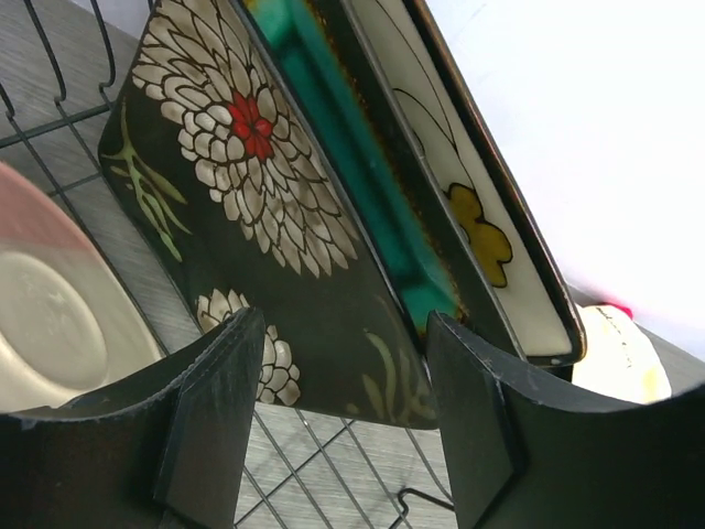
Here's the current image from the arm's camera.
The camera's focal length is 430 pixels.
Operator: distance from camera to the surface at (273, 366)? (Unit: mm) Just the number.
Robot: 266
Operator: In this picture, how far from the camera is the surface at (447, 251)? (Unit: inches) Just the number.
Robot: 6.3
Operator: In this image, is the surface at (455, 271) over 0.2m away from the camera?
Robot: Nope
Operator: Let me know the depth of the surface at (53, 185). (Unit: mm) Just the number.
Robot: 273
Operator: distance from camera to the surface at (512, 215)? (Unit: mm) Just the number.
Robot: 150
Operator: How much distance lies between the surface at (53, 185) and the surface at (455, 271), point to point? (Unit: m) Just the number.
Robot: 0.261
